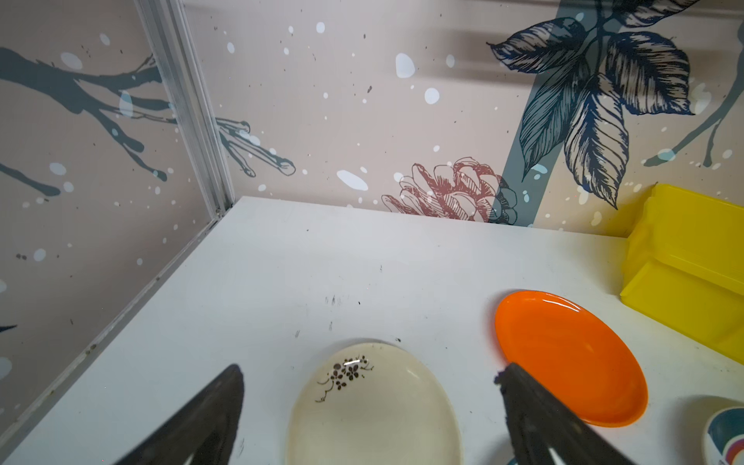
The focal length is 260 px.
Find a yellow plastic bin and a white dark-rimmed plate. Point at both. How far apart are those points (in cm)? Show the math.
Yellow plastic bin: pixel (678, 262), depth ≈ 30.8 cm
White dark-rimmed plate: pixel (386, 420), depth ≈ 24.9 cm
Offset across the image ≈ 37.4 cm
Depth offset = 30.8 - 24.9 = 5.9 cm
Distance = √(offset across the image² + depth offset²) = √(37.4² + 5.9²) = 37.9 cm
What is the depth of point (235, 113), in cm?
46.1
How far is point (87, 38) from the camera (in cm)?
30.0
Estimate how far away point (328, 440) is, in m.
0.234
